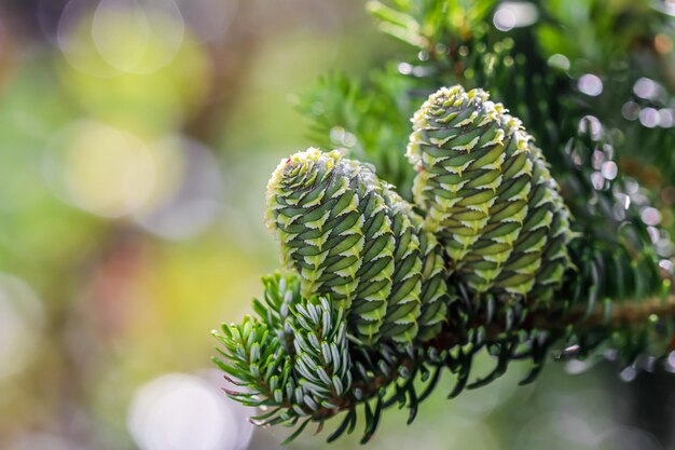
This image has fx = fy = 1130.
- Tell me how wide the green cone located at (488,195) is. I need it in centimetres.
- About 3.2 cm
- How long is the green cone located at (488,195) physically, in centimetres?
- About 5.6 cm
